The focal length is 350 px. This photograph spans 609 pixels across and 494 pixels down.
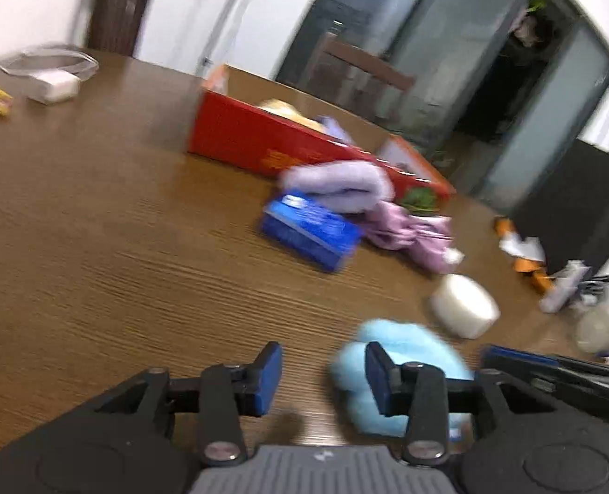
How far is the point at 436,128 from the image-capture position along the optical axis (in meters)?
2.20

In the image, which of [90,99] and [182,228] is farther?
[90,99]

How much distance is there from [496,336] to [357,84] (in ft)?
4.51

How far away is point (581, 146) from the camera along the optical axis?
2.056ft

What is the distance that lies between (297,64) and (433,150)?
1.08 meters

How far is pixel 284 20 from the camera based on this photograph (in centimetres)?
164.1

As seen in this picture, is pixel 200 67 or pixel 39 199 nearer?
pixel 39 199

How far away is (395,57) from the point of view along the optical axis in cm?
186.5

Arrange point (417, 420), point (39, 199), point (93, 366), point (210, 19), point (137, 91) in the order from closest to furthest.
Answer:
point (417, 420) < point (93, 366) < point (39, 199) < point (137, 91) < point (210, 19)

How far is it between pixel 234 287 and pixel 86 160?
0.612ft

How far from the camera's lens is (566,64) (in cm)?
181.9

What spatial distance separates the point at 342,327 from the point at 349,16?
83.22 inches

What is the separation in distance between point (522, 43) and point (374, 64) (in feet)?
7.39

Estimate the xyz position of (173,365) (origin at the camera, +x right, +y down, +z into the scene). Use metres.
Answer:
(-0.067, 0.059, 0.160)

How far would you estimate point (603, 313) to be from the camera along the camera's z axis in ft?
1.39

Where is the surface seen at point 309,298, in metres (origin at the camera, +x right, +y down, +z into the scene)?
(0.004, 0.037, 0.249)

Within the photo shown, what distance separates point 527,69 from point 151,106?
2.85 m

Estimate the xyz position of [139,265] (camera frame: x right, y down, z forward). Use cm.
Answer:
(-10.4, 1.1, 20.2)

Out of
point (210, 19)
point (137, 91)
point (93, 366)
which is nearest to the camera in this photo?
point (93, 366)

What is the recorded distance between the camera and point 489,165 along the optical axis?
235.0cm

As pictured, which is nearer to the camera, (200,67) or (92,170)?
(92,170)

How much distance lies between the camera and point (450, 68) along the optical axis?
1957mm

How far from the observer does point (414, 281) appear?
0.34 metres
